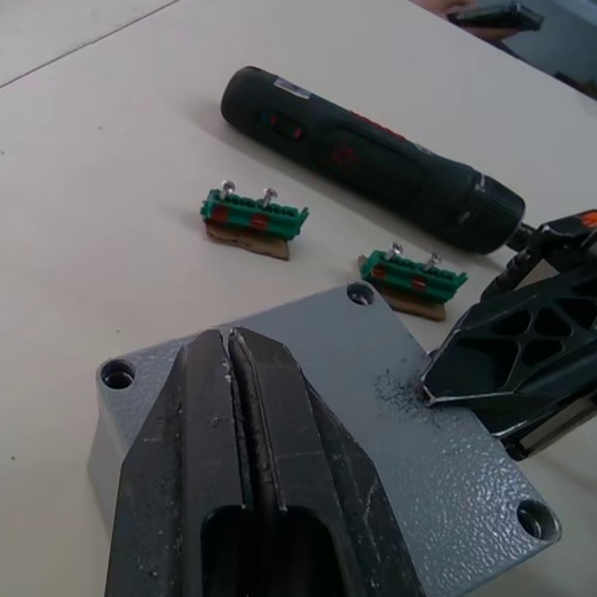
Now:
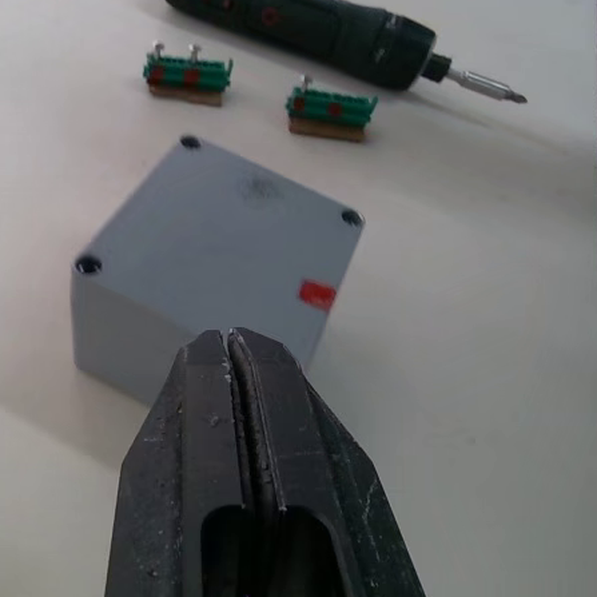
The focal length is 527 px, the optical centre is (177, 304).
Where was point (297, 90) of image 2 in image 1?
[379, 255]
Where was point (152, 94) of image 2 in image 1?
[210, 236]
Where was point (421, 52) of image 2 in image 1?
[510, 222]
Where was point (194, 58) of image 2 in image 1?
[266, 202]
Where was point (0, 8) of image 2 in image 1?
[31, 102]
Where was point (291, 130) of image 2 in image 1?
hidden
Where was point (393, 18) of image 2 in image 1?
[482, 179]
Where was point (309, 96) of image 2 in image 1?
[392, 264]
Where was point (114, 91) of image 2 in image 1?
[163, 228]
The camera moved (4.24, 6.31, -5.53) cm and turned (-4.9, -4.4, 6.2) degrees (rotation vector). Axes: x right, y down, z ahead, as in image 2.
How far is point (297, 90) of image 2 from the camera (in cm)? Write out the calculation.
Match in image 1: (379, 255)
Lens distortion: small
Corrected for the turn = (379, 255) rotated by (4.9, 4.4, -6.2) degrees = (421, 182)
Parallax in x = 421 − 297 = 124 px
Pixels from centre = 421 − 177 = 244 px
Depth = (focal length × move right − pixels from centre × move ahead) ÷ parallax = (527 × 4.24 − 244 × (-5.53)) ÷ 124 = (2234.48 − (-1349.32)) ÷ 124 = 3583.8 ÷ 124 = 28.9 cm
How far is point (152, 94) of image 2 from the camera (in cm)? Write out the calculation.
Match in image 1: (210, 236)
Lens distortion: small
Corrected for the turn = (210, 236) rotated by (4.9, 4.4, -6.2) degrees = (241, 183)
Parallax in x = 241 − 152 = 89 px
Pixels from centre = 241 − 177 = 64 px
Depth = (focal length × move right − pixels from centre × move ahead) ÷ parallax = (527 × 4.24 − 64 × (-5.53)) ÷ 89 = (2234.48 − (-353.92)) ÷ 89 = 2588.4 ÷ 89 = 29.1 cm
